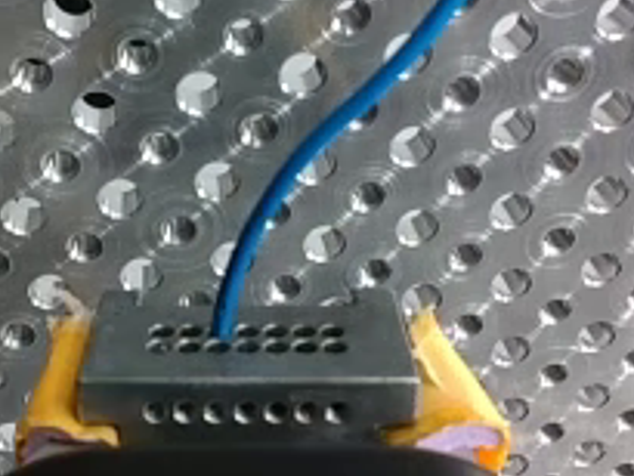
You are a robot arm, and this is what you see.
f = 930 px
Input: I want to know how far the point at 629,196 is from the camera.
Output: 209 mm
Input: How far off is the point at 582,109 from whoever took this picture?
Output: 195 mm
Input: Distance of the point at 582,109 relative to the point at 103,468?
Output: 142 mm
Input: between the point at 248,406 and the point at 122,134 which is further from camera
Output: the point at 122,134
